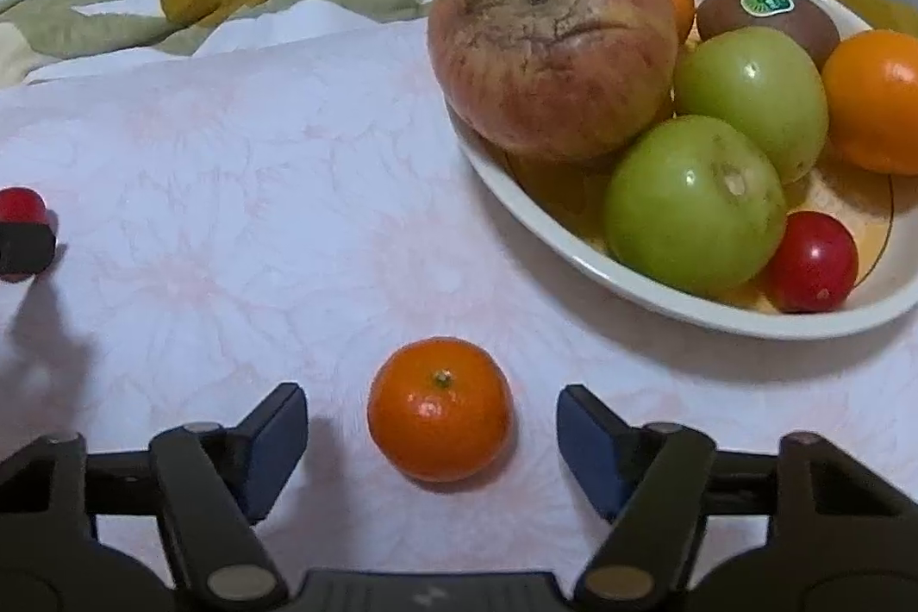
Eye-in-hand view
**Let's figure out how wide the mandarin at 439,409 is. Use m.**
It measures about 0.032 meters.

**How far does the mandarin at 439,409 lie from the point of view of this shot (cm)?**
Depth: 13.0 centimeters.

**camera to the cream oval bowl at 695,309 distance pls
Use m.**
Approximately 0.153 meters.

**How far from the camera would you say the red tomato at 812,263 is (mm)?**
About 166 millimeters from the camera.

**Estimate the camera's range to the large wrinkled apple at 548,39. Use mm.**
The depth is 148 millimeters.

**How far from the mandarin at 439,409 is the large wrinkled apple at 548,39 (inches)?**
Close to 3.5 inches.

